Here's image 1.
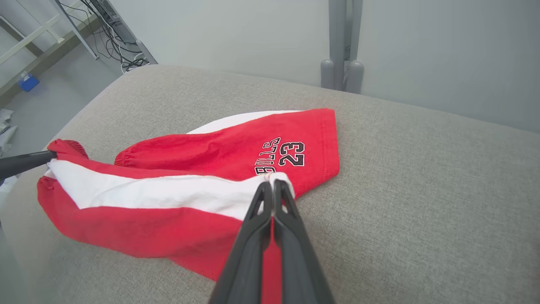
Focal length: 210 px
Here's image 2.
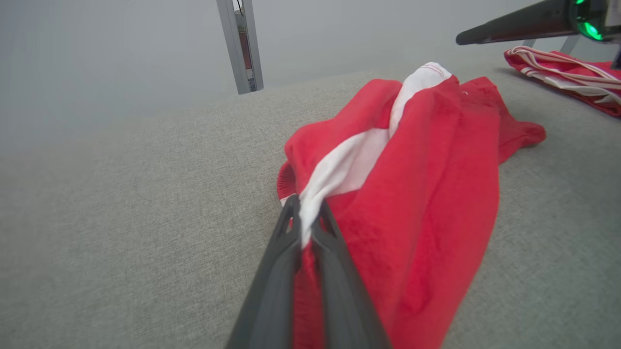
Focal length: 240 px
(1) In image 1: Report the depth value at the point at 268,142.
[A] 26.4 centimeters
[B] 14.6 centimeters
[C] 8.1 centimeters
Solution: A
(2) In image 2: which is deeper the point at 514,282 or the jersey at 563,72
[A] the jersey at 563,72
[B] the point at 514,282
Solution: A
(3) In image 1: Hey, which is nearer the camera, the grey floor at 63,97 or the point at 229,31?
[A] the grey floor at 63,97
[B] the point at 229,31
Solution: B
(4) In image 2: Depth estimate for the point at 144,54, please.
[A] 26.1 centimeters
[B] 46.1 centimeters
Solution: B
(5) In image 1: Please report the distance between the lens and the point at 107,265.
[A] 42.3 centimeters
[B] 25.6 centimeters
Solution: B
